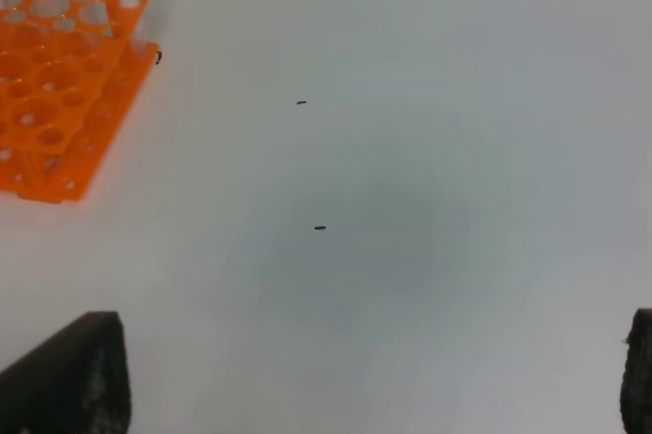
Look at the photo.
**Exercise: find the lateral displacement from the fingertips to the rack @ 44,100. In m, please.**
It comes to 0.191 m left.

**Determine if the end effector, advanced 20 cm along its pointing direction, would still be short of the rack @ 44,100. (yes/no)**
yes

